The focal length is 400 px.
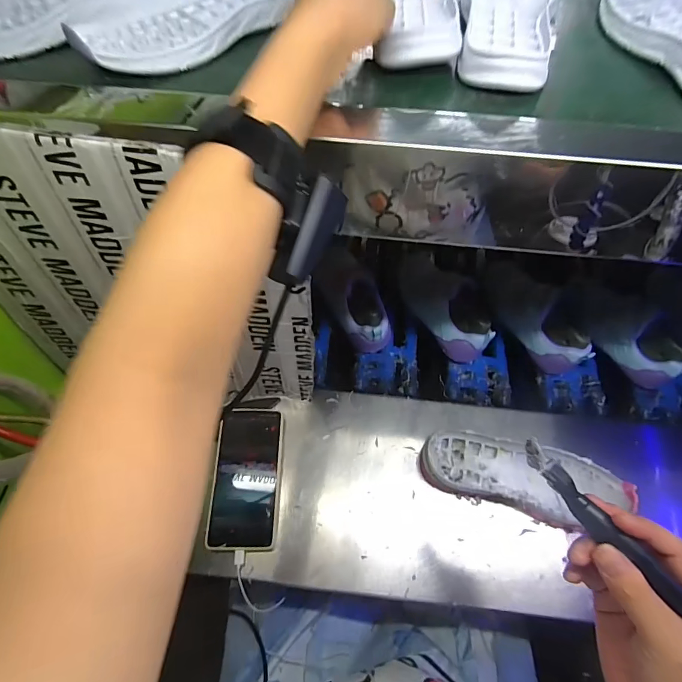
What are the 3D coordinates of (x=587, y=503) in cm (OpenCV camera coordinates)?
(15.7, 10.4, 24.6)

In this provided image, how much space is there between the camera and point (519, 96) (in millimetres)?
321

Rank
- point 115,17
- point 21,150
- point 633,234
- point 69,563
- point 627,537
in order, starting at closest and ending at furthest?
point 69,563, point 627,537, point 21,150, point 115,17, point 633,234

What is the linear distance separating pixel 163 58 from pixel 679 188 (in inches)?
30.73

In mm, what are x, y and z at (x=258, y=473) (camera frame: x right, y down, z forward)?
(-101, 165, 480)

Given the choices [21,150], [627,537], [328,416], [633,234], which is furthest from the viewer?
[633,234]

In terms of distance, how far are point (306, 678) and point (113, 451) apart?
0.491 metres

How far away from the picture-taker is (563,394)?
59.2 centimetres

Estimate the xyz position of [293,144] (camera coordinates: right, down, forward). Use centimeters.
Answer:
(-2.5, -10.4, 22.0)

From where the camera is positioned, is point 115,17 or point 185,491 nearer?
point 185,491

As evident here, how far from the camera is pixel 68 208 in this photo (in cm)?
34.0

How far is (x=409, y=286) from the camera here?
66.2 cm

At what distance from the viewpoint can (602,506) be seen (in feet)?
0.810

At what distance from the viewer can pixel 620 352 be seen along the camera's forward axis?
0.589 metres

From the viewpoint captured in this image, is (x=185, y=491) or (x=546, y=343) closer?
(x=185, y=491)

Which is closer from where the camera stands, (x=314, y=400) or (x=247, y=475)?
(x=247, y=475)

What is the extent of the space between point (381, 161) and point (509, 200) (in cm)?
29.9

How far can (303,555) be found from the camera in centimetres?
44.6

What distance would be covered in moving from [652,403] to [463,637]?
43.4 cm

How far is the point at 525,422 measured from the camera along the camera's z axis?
1.770 ft

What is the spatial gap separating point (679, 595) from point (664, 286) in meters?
0.572

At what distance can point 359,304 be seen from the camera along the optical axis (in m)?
0.597

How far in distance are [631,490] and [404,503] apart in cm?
26.8
